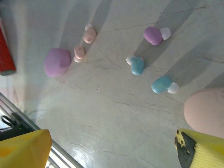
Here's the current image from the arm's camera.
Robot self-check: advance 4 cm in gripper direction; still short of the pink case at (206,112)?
No.
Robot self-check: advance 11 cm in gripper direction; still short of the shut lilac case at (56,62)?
Yes.
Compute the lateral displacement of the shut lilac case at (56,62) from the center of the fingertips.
9.3 cm to the left.
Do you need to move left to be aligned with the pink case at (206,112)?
No.
